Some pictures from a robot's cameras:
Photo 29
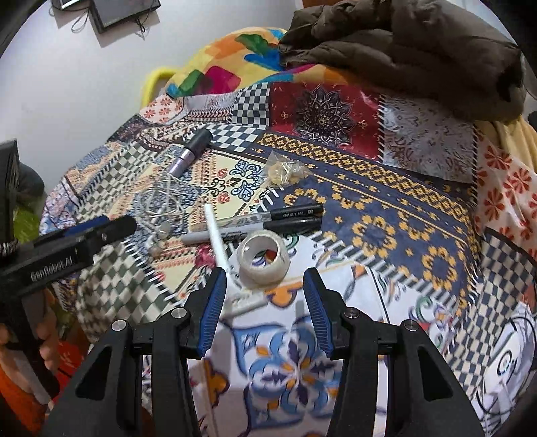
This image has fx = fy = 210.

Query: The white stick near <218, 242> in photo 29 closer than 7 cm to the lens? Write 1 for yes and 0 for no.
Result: 0
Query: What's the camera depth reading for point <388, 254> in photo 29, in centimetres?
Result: 14.9 cm.
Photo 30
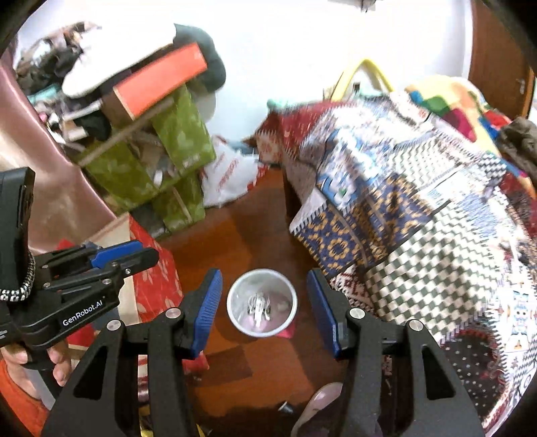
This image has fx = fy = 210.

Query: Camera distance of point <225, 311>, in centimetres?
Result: 70.3 cm.
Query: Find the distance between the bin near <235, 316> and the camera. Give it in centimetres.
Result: 54.1 cm.
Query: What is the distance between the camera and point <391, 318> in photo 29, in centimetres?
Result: 12.1 cm.
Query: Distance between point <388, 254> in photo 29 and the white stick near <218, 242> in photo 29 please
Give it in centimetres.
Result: 14.2 cm.
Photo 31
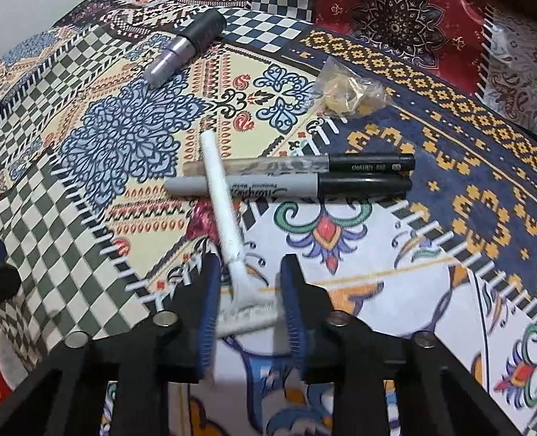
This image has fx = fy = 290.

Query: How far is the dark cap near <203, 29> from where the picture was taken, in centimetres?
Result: 20.1 cm.
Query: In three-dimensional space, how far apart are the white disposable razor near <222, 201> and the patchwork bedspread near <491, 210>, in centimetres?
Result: 15.1 cm.
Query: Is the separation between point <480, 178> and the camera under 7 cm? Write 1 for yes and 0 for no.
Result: 0
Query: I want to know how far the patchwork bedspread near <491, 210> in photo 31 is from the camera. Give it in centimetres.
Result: 13.0 cm.
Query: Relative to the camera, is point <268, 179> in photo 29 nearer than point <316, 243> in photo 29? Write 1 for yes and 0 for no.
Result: 0
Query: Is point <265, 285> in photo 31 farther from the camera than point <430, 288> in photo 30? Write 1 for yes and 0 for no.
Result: 0
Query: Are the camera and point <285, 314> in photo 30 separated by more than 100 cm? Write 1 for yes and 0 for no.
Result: 0
